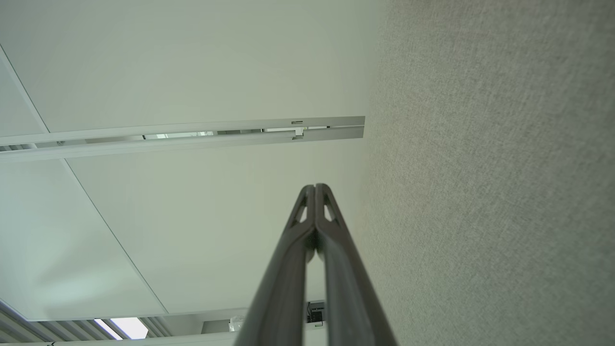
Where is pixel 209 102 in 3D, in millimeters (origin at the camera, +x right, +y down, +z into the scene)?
(-288, -208, 701)

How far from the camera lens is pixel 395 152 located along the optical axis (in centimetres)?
30.3

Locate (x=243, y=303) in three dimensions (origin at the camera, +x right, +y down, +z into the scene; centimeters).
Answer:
(-33.8, 71.1, 127.1)

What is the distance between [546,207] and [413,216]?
0.461 ft

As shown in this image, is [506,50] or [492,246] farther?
[492,246]

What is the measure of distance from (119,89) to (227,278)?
36.21 inches

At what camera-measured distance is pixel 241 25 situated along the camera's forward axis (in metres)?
0.599

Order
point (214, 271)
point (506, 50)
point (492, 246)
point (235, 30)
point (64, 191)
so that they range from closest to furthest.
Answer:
point (506, 50), point (492, 246), point (235, 30), point (64, 191), point (214, 271)

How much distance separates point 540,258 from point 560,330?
0.127 feet

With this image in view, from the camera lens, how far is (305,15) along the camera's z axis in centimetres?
59.5

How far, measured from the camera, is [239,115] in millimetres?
726

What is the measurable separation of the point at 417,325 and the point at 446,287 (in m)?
0.088

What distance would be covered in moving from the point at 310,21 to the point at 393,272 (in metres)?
0.604

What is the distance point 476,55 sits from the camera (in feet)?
0.537

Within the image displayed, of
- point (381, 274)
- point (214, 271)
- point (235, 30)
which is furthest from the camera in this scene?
point (214, 271)

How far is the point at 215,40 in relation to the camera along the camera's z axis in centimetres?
61.4

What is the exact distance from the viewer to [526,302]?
0.453 feet

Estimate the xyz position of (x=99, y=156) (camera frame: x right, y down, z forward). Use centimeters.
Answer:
(-69.1, -5.3, 77.2)

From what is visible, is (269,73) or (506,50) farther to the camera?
(269,73)

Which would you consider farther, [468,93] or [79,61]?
[79,61]

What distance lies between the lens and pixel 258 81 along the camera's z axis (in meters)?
0.676

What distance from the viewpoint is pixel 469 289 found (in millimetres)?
184

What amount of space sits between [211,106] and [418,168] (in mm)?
641
